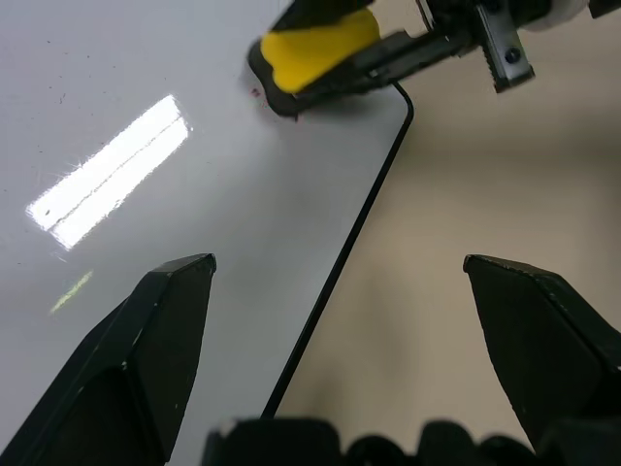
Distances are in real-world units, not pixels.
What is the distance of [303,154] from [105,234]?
0.095 metres

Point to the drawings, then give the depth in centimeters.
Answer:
(256, 93), 18.0 centimeters

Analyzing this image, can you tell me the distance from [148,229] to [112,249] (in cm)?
1.4

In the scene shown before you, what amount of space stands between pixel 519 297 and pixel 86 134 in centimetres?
14.2

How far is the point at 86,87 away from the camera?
0.138 meters

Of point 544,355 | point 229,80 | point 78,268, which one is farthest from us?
point 229,80

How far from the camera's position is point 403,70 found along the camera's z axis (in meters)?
0.168

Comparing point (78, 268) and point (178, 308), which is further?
point (78, 268)

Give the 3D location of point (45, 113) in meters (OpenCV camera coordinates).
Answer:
(-0.089, -0.041, 0.128)

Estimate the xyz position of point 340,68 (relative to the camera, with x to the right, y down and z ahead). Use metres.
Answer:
(0.013, -0.071, 0.162)

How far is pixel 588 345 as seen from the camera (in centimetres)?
6.2

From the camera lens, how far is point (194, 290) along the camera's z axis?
0.088 meters

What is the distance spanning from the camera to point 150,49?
0.156m

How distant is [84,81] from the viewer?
0.452ft

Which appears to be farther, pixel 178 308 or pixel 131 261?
pixel 131 261

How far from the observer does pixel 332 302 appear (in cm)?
17.6

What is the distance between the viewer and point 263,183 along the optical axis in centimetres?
16.8
